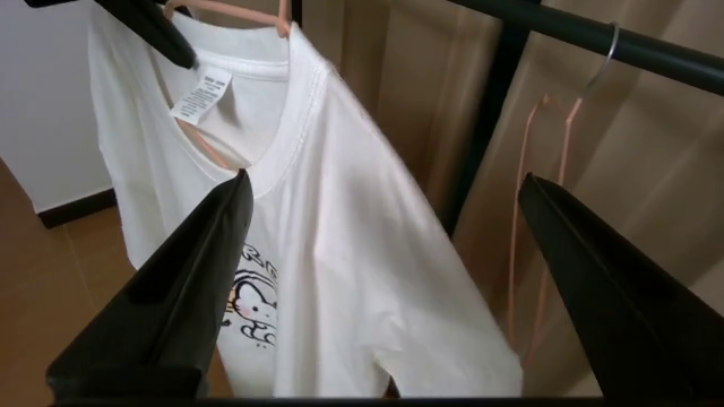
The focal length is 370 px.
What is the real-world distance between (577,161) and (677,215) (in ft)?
0.47

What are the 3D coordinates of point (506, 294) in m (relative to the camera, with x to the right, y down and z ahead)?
(0.346, 0.213, 0.850)

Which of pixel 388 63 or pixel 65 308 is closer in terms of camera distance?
pixel 388 63

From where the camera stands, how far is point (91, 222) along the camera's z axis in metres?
1.57

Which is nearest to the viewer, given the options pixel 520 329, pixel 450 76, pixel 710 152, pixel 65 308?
pixel 710 152

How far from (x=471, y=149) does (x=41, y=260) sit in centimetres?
166.8

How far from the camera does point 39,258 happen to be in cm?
142.3

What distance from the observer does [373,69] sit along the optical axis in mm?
776

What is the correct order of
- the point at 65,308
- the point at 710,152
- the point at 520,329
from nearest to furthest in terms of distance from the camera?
the point at 710,152, the point at 520,329, the point at 65,308

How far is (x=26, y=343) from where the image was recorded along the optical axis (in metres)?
1.18

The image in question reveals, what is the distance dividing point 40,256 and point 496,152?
1732 mm

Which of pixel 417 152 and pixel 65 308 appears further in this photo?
pixel 65 308

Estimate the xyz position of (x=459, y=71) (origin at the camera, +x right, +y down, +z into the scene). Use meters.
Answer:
(0.171, -0.224, 0.613)

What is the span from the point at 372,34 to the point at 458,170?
0.33m

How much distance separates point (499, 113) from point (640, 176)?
247 mm

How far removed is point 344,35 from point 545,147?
1.465ft

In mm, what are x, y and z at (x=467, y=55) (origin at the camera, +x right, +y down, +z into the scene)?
(177, -242, 590)

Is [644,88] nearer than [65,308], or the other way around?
[644,88]

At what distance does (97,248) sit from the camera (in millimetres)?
1476

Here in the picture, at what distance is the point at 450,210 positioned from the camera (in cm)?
83.7

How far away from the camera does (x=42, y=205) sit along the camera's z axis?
1513mm

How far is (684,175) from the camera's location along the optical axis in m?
0.45

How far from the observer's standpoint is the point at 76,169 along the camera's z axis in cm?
147.4
